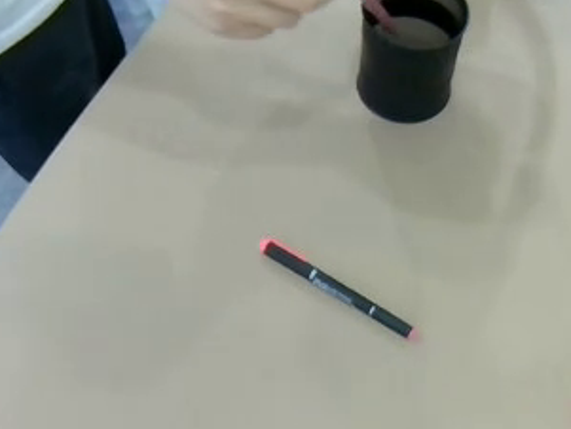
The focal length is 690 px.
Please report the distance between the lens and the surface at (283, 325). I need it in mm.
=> 509 mm
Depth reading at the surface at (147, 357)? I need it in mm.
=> 505 mm
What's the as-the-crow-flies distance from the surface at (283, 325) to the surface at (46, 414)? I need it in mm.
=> 195 mm
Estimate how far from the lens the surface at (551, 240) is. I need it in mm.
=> 526 mm
